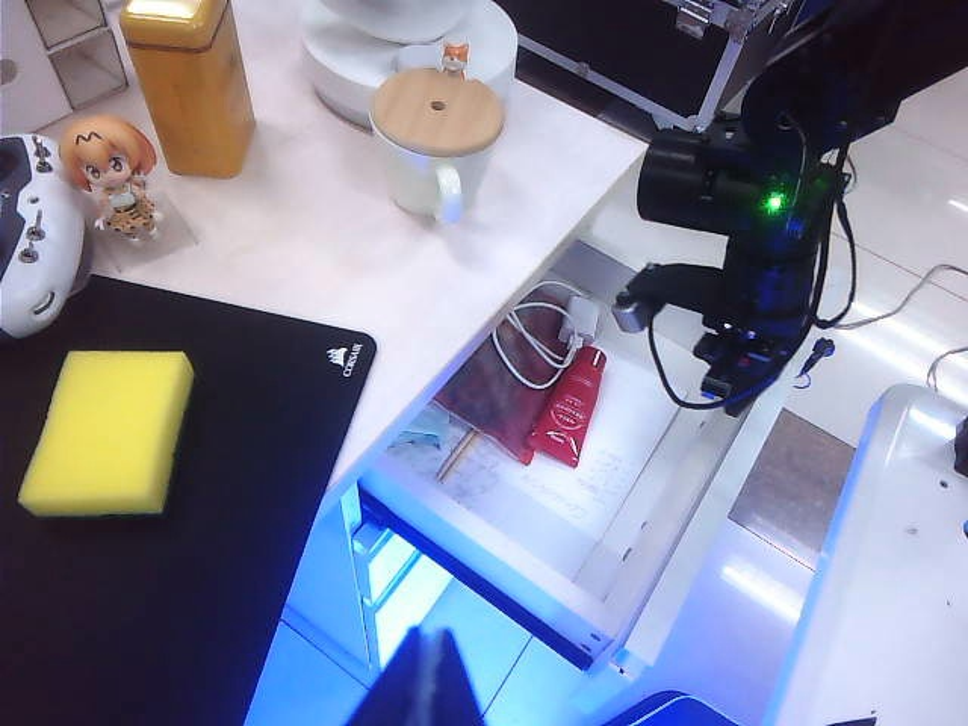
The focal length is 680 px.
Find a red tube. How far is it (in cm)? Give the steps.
Location: (567, 409)
Endpoints: (549, 396), (595, 410)
Span in pixels = √((595 - 549)² + (410 - 396)²) = 48 px
Real span ≈ 4.7 cm
Distance from the camera = focal length × real span / span in pixels = 680 × 4.7 / 48 = 66.6 cm
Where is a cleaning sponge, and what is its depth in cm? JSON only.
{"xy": [106, 431], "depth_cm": 39.6}
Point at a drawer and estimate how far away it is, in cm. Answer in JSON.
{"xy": [605, 499], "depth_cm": 63.1}
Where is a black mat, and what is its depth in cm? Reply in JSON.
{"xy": [229, 499], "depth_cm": 41.5}
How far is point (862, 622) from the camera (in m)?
0.420
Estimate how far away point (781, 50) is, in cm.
36.6
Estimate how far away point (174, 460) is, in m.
0.424
